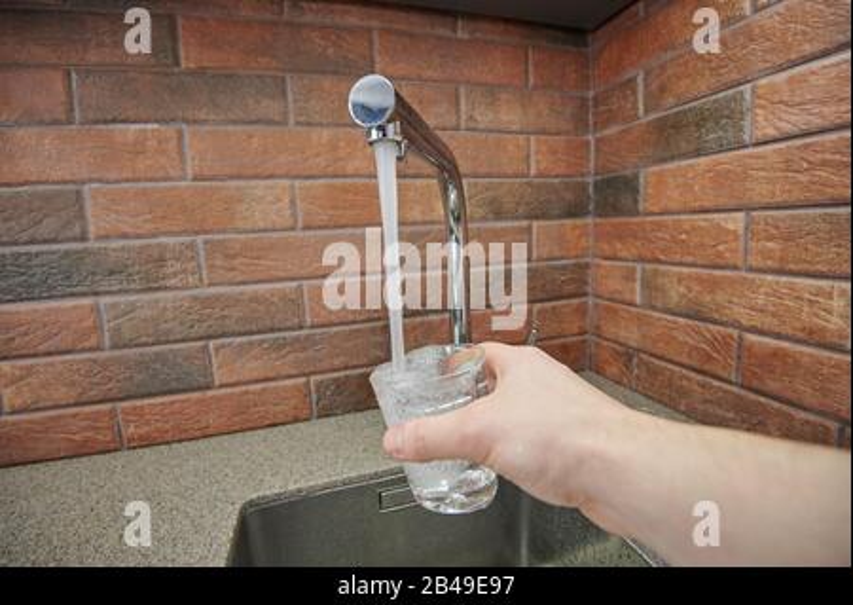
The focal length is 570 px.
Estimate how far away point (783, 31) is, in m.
0.406
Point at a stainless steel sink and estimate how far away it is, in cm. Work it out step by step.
Position in the image: (416, 531)
Edges: (237, 528), (647, 562)
Span in pixels = √((647 - 237)² + (562 - 528)²) = 411 px
Physical span ≈ 34.5 cm
Depth = focal length × physical span / span in pixels = 570 × 34.5 / 411 = 47.8 cm
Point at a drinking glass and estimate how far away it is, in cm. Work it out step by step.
Position in the image: (438, 397)
Edges: (423, 348), (457, 513)
Span in pixels = √((457 - 423)² + (513 - 348)²) = 168 px
Physical span ≈ 11.2 cm
Depth = focal length × physical span / span in pixels = 570 × 11.2 / 168 = 38.0 cm
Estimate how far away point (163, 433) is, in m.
0.503
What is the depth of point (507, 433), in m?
0.337
